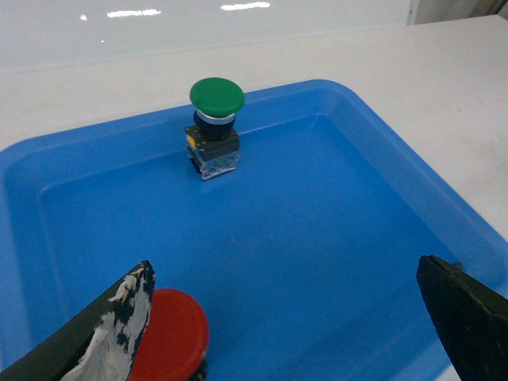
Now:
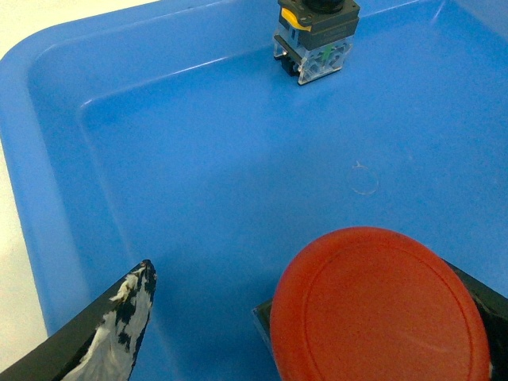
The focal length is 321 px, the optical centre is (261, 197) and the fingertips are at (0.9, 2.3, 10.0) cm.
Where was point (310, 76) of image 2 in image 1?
[211, 174]
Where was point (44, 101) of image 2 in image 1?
[13, 190]
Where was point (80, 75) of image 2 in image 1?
[42, 171]
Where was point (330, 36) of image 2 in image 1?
[219, 152]
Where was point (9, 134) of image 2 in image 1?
out of view
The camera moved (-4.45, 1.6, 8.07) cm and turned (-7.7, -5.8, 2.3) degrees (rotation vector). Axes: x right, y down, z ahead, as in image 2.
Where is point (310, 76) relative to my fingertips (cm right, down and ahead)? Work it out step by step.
In image 1: (211, 174)
Lens distortion: small
With the camera's turn undone = (211, 174) rotated by (7.7, 5.8, -2.3) degrees = (242, 132)
Shift in x = 242 - 310 = -68 px
Pixels from centre = 242 - 261 = -19 px
Depth = (focal length * move right - pixels from centre * move ahead) / shift = (321 * (-4.45) - (-19) * 8.07) / (-68) = (-1428.45 - (-153.33)) / (-68) = -1275.12 / (-68) = 18.8 cm
Right of the camera = (x - centre x) * depth / focal length = (310 - 261) * 18.8 / 321 = 2.9 cm
Down from the camera = (y - centre y) * depth / focal length = (76 - 197) * 18.8 / 321 = -7.1 cm
Offset = (right, down, depth) - fingertips = (2.9, -7.1, 18.8) - (0.9, 2.3, 10.0) = (2.0, -9.4, 8.8) cm
Would closing now pinch that exact spot? no
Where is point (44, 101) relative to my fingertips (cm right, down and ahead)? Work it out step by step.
In image 1: (13, 190)
Lens distortion: small
With the camera's turn undone = (13, 190) rotated by (7.7, 5.8, -2.3) degrees = (58, 157)
Shift in y = 157 - 101 = 56 px
Pixels from centre = 157 - 197 = -40 px
Depth = (focal length * move down - pixels from centre * move ahead) / shift = (321 * 1.6 - (-40) * 8.07) / 56 = (513.6 - (-322.8)) / 56 = 836.4 / 56 = 14.9 cm
Right of the camera = (x - centre x) * depth / focal length = (44 - 261) * 14.9 / 321 = -10.1 cm
Down from the camera = (y - centre y) * depth / focal length = (101 - 197) * 14.9 / 321 = -4.5 cm
Offset = (right, down, depth) - fingertips = (-10.1, -4.5, 14.9) - (0.9, 2.3, 10.0) = (-11.0, -6.8, 4.9) cm
Would closing now pinch that exact spot? no
